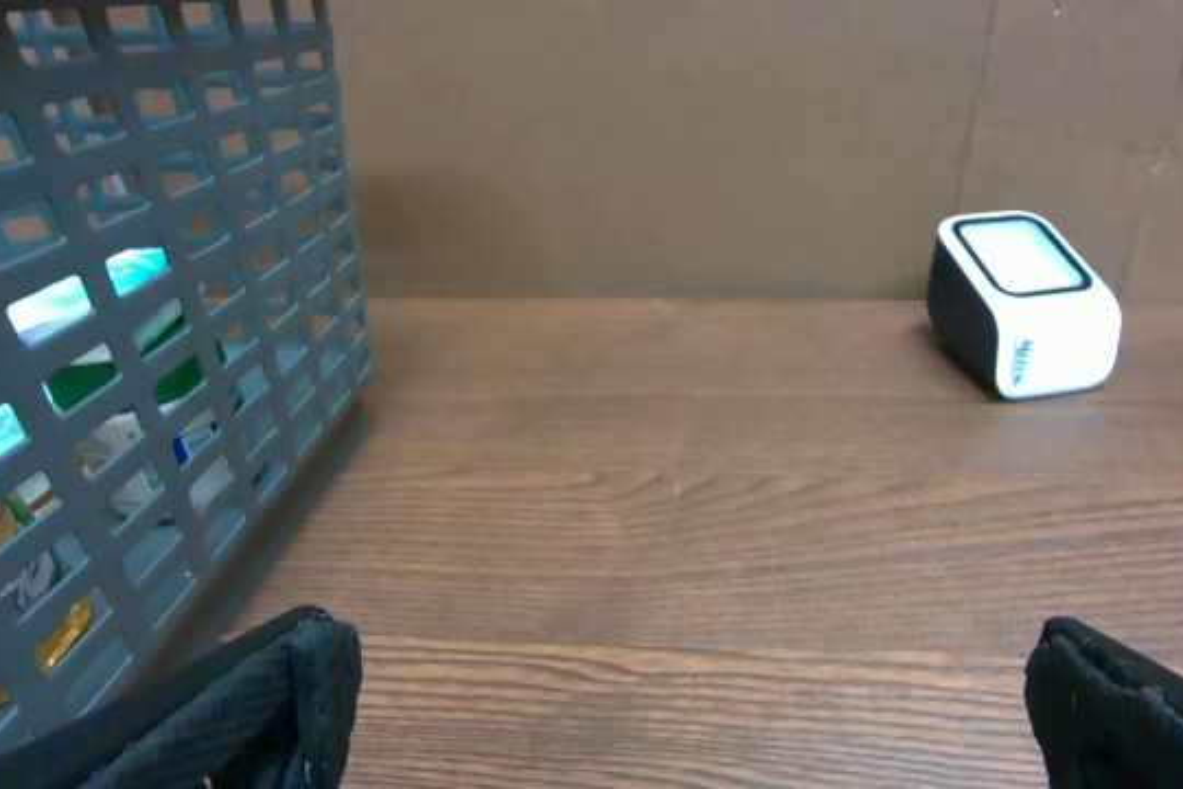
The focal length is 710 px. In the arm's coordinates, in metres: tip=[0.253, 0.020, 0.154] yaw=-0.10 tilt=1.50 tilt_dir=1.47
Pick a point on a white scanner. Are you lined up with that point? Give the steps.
White scanner: at (1028, 303)
Going straight down, the gripper lands: below the picture
Error right in the picture: about 0.215 m
Error up in the picture: about 0.351 m
Picture right, in the arm's axes = (cos(yaw), sin(yaw)) = (cos(-0.10), sin(-0.10)) = (0.995, -0.100)
Picture up, in the arm's axes = (-sin(yaw), cos(yaw)) = (0.100, 0.995)
Move = error right * picture right + error up * picture up = 0.215 * (0.995, -0.100) + 0.351 * (0.100, 0.995) = (0.249, 0.328) m
New position = tip + move = (0.253, 0.020) + (0.249, 0.328) = (0.502, 0.348) m
Length of the move = sqrt(0.249^2 + 0.328^2) = 0.412 m
Lined up (within 0.02 m)? 0.412 >= 0.02, so no
